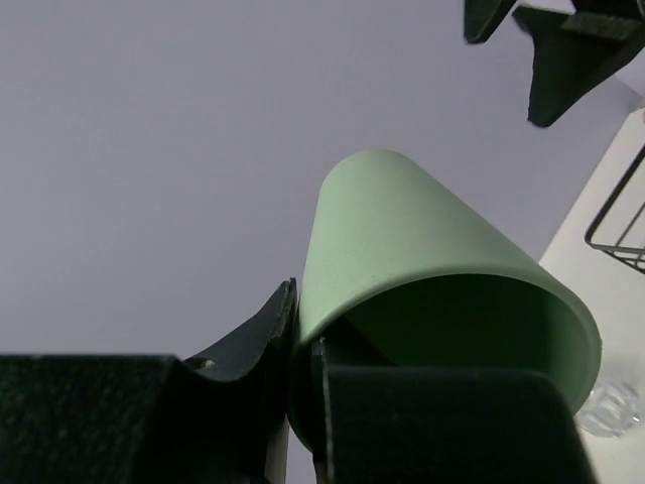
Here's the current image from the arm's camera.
### Please tell me the depth of pixel 83,299 as seen from the camera.
[A] 59.3 centimetres [B] 7.9 centimetres [C] 15.5 centimetres [D] 30.3 centimetres
A

### how far pixel 539,240 from pixel 28,128
[A] 179.6 centimetres [B] 42.1 centimetres [C] 371.2 centimetres [D] 86.9 centimetres
D

### What's the length of the vector from pixel 198,221 to pixel 83,299?
[A] 20.8 centimetres [B] 9.6 centimetres [C] 45.1 centimetres
A

### Which one is less deep in the scene, pixel 539,240 or pixel 198,221?
[A] pixel 539,240 [B] pixel 198,221
B

### Which of pixel 285,54 or pixel 376,220 is the shorter distance from the camera?
[A] pixel 376,220 [B] pixel 285,54
A

